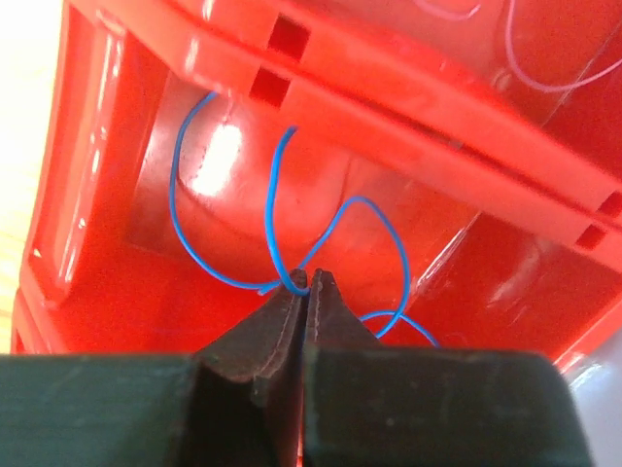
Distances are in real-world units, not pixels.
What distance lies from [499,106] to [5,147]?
179mm

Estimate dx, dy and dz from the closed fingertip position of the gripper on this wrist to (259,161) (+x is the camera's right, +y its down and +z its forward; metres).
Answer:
(-0.019, -0.047, 0.023)

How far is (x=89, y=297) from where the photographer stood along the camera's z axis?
0.155m

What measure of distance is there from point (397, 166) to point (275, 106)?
0.030 m

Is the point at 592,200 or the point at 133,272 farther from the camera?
the point at 133,272

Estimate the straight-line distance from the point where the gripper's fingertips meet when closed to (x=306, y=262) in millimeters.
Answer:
51

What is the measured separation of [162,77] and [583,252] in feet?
0.471

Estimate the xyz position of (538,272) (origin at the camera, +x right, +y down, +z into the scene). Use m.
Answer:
(0.084, 0.015, 0.151)

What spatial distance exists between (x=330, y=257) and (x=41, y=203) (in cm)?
11.8

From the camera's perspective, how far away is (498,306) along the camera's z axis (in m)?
0.165

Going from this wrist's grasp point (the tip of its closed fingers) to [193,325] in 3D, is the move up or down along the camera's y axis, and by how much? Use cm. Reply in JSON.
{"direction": "down", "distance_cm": 1.9}

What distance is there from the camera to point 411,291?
0.694ft

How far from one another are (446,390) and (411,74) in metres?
0.068

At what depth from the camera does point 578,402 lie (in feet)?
0.449

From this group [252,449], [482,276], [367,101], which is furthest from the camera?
[482,276]

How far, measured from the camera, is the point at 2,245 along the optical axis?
18.9cm

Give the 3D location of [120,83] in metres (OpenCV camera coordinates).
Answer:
(-0.051, -0.041, 0.113)

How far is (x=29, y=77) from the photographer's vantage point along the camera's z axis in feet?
0.502

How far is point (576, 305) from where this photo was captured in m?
0.133

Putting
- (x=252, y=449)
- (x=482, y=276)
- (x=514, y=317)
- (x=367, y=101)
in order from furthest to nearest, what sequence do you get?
(x=482, y=276), (x=514, y=317), (x=367, y=101), (x=252, y=449)

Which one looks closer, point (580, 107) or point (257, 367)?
point (257, 367)

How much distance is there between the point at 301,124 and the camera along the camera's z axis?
8.5cm

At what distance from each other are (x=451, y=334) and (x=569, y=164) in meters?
0.109

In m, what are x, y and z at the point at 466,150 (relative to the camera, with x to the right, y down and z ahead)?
(0.036, -0.019, 0.094)

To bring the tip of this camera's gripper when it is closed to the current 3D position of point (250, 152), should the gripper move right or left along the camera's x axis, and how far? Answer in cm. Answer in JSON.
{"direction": "left", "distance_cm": 2.3}

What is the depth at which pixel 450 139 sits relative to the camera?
0.092 meters

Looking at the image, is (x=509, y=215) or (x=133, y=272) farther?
(x=133, y=272)
